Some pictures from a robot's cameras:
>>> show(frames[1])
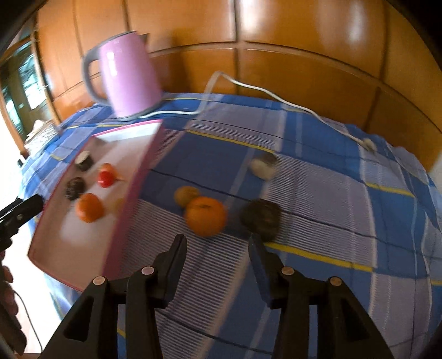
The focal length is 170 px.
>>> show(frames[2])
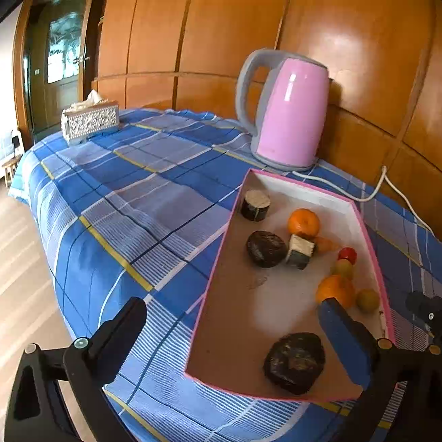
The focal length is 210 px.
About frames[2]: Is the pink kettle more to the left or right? Right.
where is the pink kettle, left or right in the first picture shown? Left.
